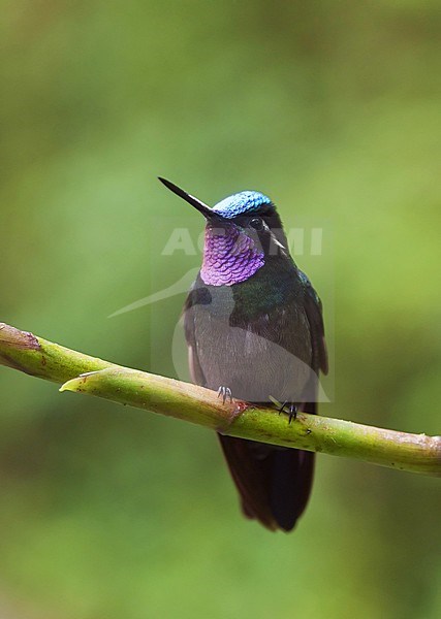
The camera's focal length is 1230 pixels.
Q1. Does the hummingbird at (255,345) fit in 0.07 m of space side to side? (yes/no)
A1. yes

Q2. Let me know the depth of the hummingbird at (255,345). Use metres.
A2. 0.322 m

